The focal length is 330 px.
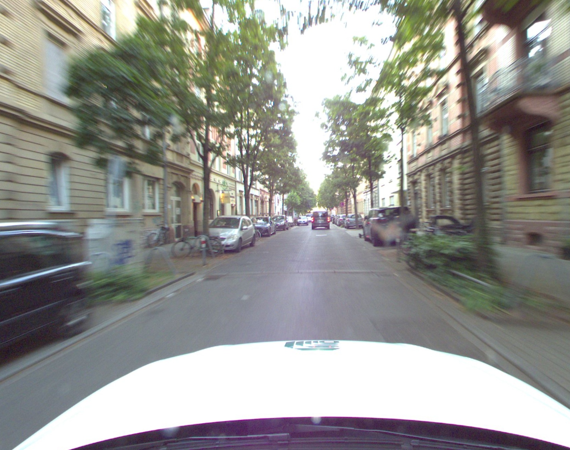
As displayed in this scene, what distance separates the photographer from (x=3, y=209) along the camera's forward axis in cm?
899

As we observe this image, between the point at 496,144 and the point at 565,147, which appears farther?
the point at 496,144

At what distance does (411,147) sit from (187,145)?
15409 millimetres

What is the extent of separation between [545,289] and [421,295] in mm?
2124

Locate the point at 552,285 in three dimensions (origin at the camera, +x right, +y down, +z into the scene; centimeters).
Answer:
(501, 112, 593)

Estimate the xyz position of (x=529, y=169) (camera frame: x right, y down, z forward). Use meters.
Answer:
(8.14, -1.82, 10.48)

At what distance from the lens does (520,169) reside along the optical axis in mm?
10596

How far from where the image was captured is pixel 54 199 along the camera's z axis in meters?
11.6

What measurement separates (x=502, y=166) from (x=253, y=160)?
1518 centimetres

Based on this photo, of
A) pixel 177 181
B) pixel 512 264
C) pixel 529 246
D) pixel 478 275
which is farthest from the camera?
pixel 177 181

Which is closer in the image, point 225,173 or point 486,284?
point 486,284

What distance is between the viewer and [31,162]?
1000 cm

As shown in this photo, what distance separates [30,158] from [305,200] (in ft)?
188

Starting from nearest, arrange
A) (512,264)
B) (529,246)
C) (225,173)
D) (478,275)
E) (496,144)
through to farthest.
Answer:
1. (478,275)
2. (512,264)
3. (529,246)
4. (496,144)
5. (225,173)

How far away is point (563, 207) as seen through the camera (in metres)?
8.61

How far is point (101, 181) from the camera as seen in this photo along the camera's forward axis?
13.1 meters

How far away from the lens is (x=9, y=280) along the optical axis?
401 centimetres

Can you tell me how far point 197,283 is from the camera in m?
8.63

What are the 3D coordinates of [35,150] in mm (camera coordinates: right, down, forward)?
(-7162, -2143, 10131)

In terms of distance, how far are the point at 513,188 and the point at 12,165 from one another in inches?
597

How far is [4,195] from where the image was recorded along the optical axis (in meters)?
9.02

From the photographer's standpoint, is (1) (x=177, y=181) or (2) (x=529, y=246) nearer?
(2) (x=529, y=246)

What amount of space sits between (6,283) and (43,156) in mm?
8303
